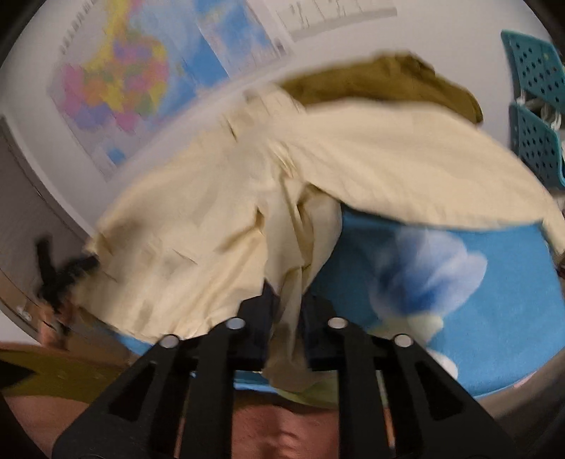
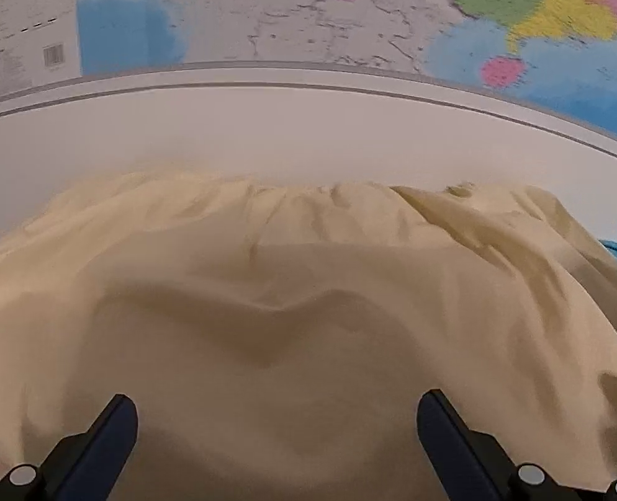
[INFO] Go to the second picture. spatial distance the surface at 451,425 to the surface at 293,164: 10.2 inches.
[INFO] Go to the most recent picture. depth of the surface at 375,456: 4.7 inches.
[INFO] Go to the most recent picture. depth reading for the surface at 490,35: 9.2 inches.
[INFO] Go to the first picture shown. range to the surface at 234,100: 16.9 inches.
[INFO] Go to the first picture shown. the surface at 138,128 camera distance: 20.2 inches.
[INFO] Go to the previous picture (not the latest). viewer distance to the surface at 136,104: 17.4 inches.
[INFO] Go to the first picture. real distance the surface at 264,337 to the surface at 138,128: 28.4 inches.
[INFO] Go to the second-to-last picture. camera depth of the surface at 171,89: 16.3 inches.
